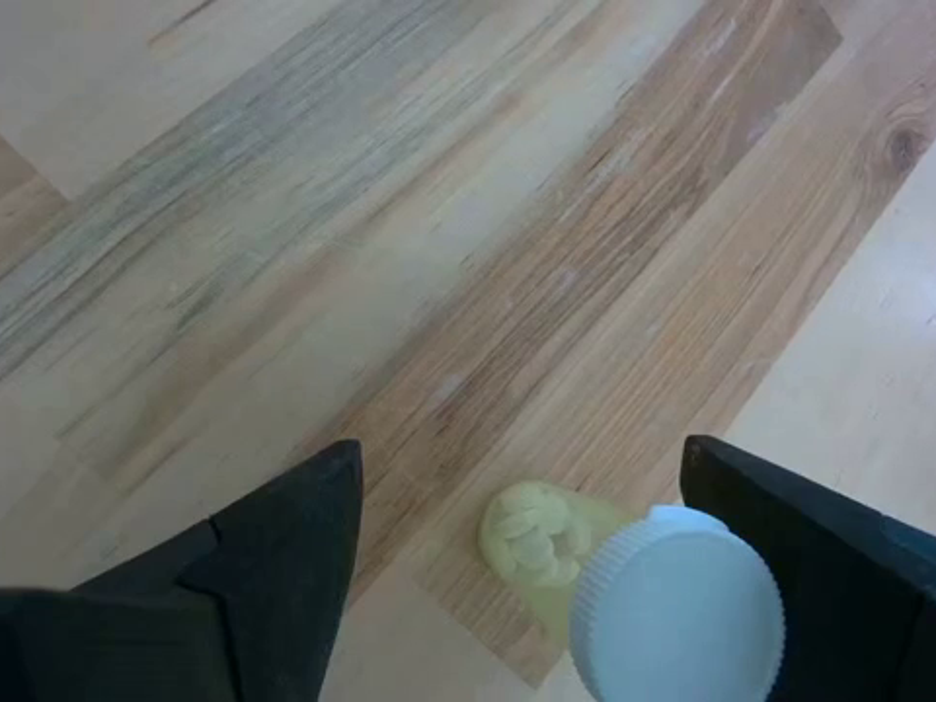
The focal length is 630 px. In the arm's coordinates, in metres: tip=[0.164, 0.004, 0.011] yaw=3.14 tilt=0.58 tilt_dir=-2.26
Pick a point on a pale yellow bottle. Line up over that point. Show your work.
Pale yellow bottle: pixel (673, 609)
Spot straight below the gripper: (470, 458)
Offset right in the picture ≈ -0.003 m
Offset up in the picture ≈ -0.012 m
Picture right, in the arm's axes = (cos(yaw), sin(yaw)) = (cos(3.14), sin(3.14)) = (-1.000, 0.002)
Picture up, in the arm's axes = (-sin(yaw), cos(yaw)) = (-0.002, -1.000)
Move = offset right · picture right + offset up · picture up = -0.003 · (-1.000, 0.002) + (-0.012) · (-0.002, -1.000) = (0.003, 0.012) m
New position = tip + move = (0.164, 0.004) + (0.003, 0.012) = (0.167, 0.016) m
Length of the move = √(0.003² + 0.012²) = 0.012 m
Lined up to begin with (within 0.02 m)? 0.012 < 0.02, so yes
